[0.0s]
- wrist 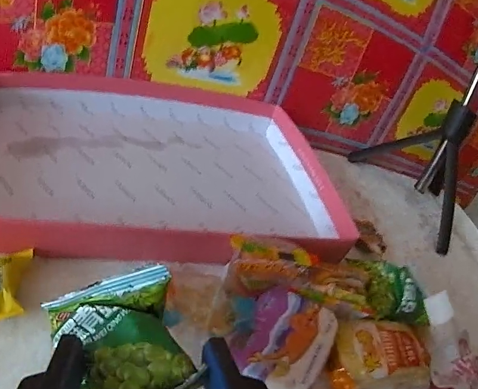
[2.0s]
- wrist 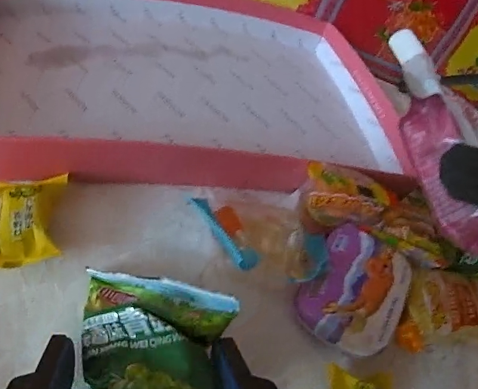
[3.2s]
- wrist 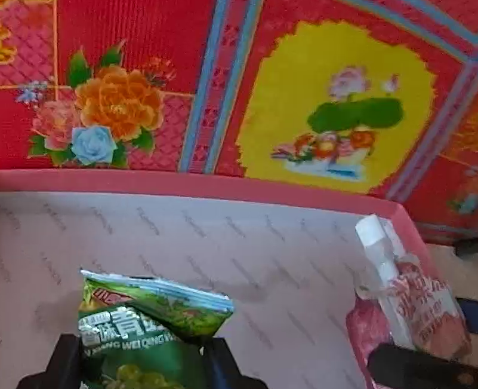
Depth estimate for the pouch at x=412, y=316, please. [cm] 15.5
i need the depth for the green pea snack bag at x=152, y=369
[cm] 9.8
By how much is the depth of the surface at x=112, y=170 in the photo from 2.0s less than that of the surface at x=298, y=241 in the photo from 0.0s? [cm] 7.1
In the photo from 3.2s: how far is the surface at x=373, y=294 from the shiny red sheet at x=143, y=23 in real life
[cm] 15.6
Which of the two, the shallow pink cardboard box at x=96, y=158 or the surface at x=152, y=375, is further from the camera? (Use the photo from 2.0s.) shallow pink cardboard box at x=96, y=158
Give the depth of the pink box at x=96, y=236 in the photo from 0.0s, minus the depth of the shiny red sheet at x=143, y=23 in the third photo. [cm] 2.7
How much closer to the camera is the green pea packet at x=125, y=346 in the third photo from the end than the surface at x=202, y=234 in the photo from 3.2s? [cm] 11.0
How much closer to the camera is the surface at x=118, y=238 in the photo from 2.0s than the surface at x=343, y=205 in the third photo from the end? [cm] 11.6
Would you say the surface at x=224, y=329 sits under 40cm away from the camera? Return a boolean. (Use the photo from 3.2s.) true
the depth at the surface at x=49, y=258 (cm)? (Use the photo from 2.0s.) 12.8
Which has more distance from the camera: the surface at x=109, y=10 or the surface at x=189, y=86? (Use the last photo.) surface at x=189, y=86
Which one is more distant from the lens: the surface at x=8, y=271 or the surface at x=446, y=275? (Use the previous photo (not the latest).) surface at x=446, y=275
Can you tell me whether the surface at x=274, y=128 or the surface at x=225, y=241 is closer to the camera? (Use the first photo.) surface at x=225, y=241
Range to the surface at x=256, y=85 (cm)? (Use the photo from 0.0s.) 33.7
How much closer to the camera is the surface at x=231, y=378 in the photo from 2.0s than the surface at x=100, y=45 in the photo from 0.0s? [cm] 17.7
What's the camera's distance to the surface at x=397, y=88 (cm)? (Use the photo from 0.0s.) 37.4
